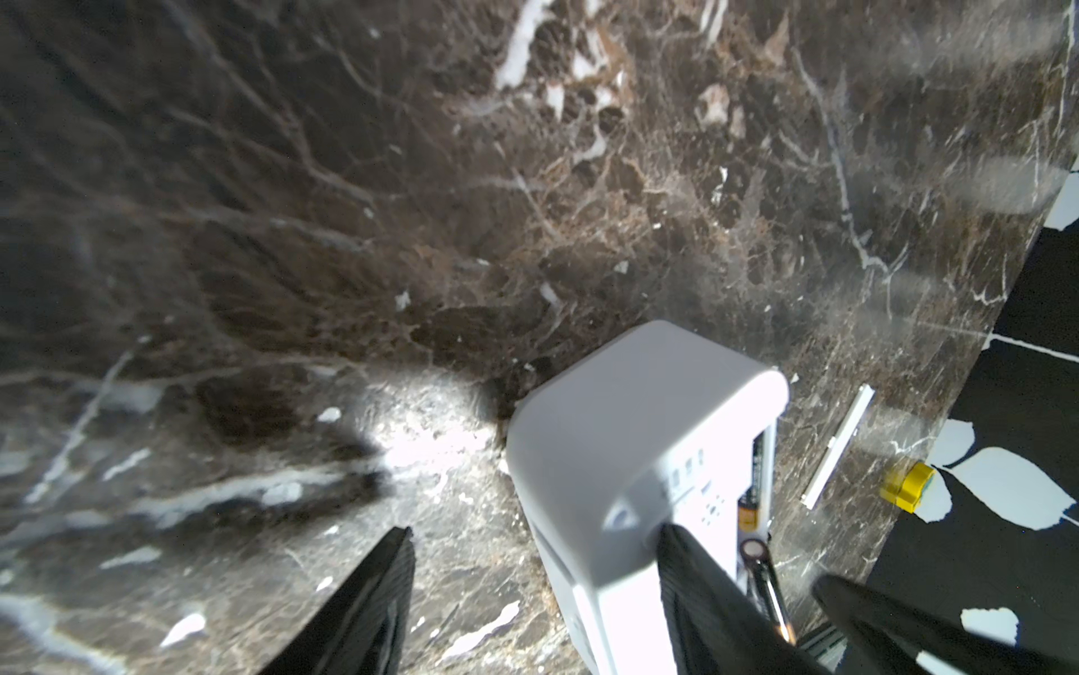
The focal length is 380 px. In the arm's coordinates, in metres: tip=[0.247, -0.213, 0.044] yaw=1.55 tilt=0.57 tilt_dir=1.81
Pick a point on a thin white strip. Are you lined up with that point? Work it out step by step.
Thin white strip: at (841, 439)
Going straight down, the gripper lands at: (529, 542)
Error right in the picture: about 0.289 m
Error up in the picture: about -0.089 m (measured parallel to the ground, though from here the point appears above the landing spot)
Picture right, in the arm's axes = (cos(yaw), sin(yaw)) = (cos(1.55), sin(1.55)) = (0.021, 1.000)
Picture up, in the arm's axes = (-sin(yaw), cos(yaw)) = (-1.000, 0.021)
Move = error right * picture right + error up * picture up = 0.289 * (0.021, 1.000) + (-0.089) * (-1.000, 0.021) = (0.095, 0.287) m
Target = tip + move = (0.247, -0.213) + (0.095, 0.287) = (0.342, 0.074) m
Length of the move = sqrt(0.095^2 + 0.287^2) = 0.302 m
Lined up (within 0.02 m)? 0.302 >= 0.02, so no
